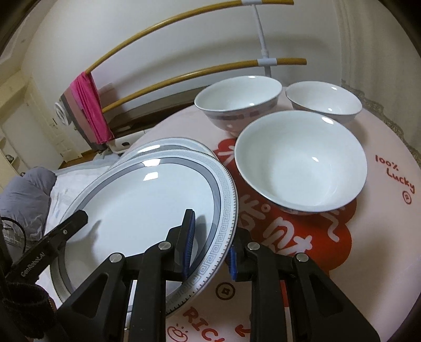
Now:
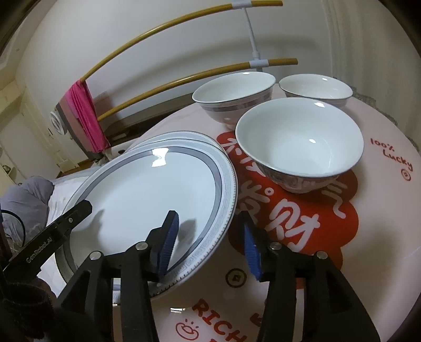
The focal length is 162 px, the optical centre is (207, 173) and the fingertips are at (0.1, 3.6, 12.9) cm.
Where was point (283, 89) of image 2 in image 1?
[290, 98]
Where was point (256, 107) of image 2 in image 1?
[259, 120]
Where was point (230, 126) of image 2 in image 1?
[233, 133]
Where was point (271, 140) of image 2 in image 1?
[273, 155]
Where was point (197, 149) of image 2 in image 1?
[196, 160]
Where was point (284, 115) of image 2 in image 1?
[289, 130]
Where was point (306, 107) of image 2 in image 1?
[312, 124]
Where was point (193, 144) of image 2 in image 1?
[191, 154]
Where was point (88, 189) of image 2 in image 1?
[86, 199]
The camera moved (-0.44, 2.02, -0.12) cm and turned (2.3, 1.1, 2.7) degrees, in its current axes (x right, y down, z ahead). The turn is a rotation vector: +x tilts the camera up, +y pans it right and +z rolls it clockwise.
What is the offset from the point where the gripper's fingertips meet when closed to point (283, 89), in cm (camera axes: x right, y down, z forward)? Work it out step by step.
Same point in image 1: (290, 98)
Lens distortion: too large to triangulate
Depth ~ 17.9 cm
Right of the camera ~ 10.3 cm
Down from the camera ~ -11.3 cm
Offset = (right, down, depth) - fingertips = (10.3, -11.3, 17.9) - (0.1, 3.6, 12.9) = (10.2, -14.9, 5.0) cm
Between the fingers? no
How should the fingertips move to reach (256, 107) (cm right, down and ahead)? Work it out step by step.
Same point in image 1: (259, 120)
Lens distortion: too large to triangulate
Depth ~ 15.4 cm
Right of the camera ~ 5.1 cm
Down from the camera ~ -6.8 cm
Offset = (right, down, depth) - fingertips = (5.1, -6.8, 15.4) - (0.1, 3.6, 12.9) = (5.0, -10.4, 2.5) cm
Between the fingers? no
